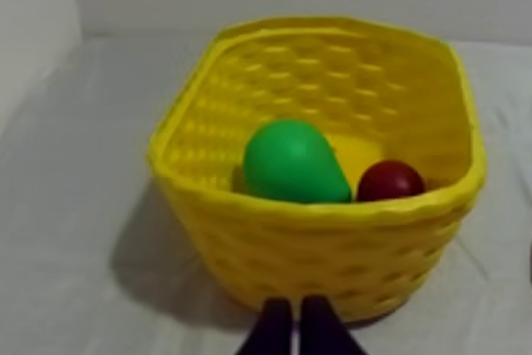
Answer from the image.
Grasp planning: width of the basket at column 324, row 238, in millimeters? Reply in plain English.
Side to side, the width of the basket at column 324, row 238 is about 176 millimeters.
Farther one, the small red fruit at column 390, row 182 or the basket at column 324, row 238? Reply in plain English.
As for the small red fruit at column 390, row 182 and the basket at column 324, row 238, the farther away is the small red fruit.
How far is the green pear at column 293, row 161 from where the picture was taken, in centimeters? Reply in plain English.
Along the camera's viewing axis, the green pear at column 293, row 161 is 33.3 centimeters out.
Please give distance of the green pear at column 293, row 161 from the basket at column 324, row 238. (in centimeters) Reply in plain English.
A straight line from the green pear at column 293, row 161 to the basket at column 324, row 238 would be 9.6 centimeters long.
